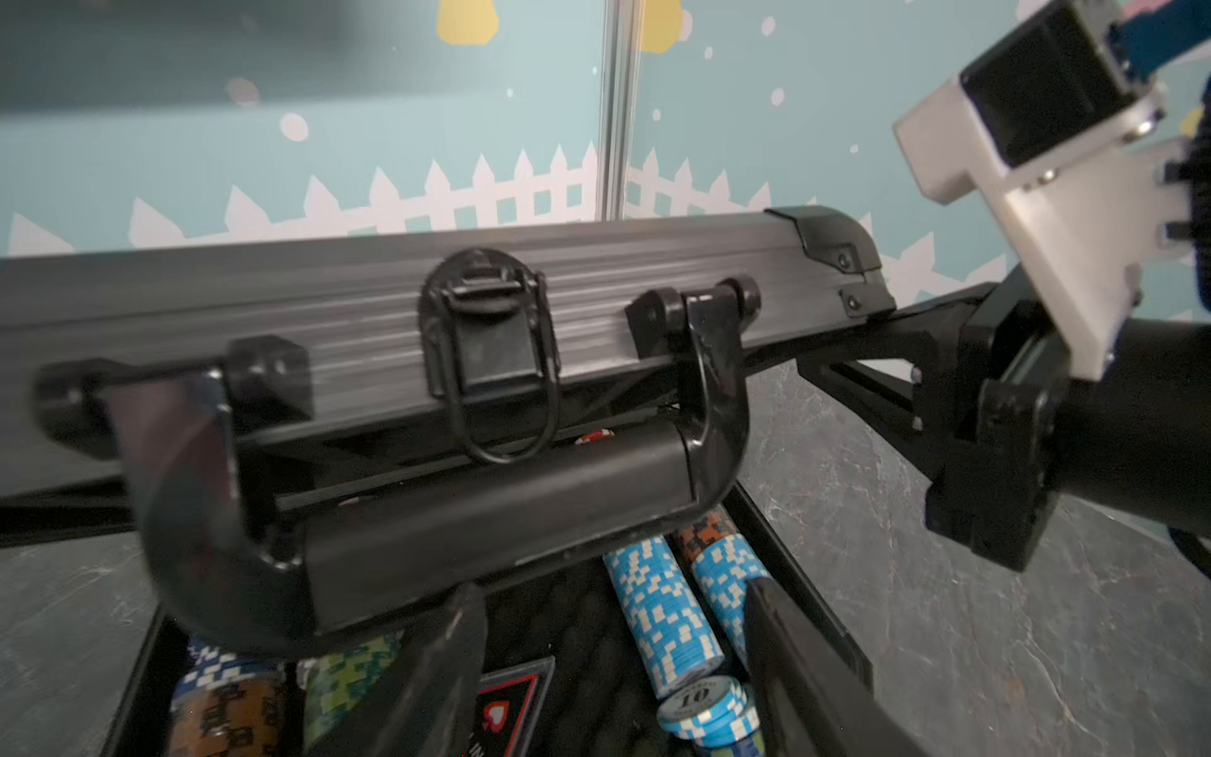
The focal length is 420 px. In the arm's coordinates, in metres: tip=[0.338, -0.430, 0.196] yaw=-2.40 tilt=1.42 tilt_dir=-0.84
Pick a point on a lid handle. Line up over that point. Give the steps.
Lid handle: at (499, 517)
Spot straight below the gripper: below the image
Gap right in the image ≈ -0.026 m
Gap up in the image ≈ 0.012 m
Image right, in the arm's axes = (cos(yaw), sin(yaw)) = (cos(-2.40), sin(-2.40)) = (-0.737, -0.675)
Image up, in the arm's axes = (-sin(yaw), cos(yaw)) = (0.675, -0.737)
Move = gap right * image right + gap up * image up = -0.026 * (-0.737, -0.675) + 0.012 * (0.675, -0.737) = (0.027, 0.009) m
Target = tip + move = (0.338, -0.430) + (0.027, 0.009) = (0.365, -0.421) m
Distance to move = sqrt(0.027^2 + 0.009^2) = 0.028 m
Lined up before the move (within 0.02 m)? 0.028 >= 0.02, so no
